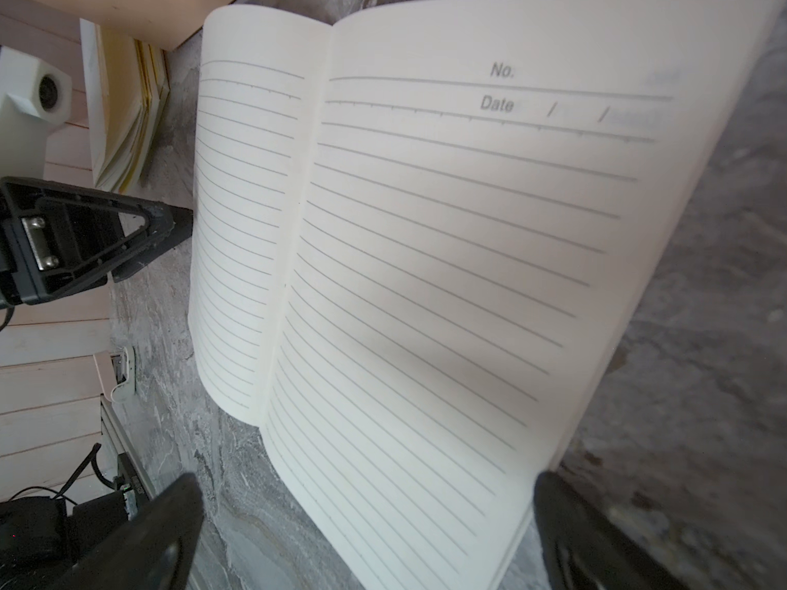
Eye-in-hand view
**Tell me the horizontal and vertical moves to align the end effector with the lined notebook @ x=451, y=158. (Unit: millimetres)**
Right 25 mm, then up 75 mm.

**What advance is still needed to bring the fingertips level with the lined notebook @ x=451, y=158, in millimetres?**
~59 mm.

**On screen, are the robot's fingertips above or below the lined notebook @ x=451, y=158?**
Below.

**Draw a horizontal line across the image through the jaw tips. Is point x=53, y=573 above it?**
No.

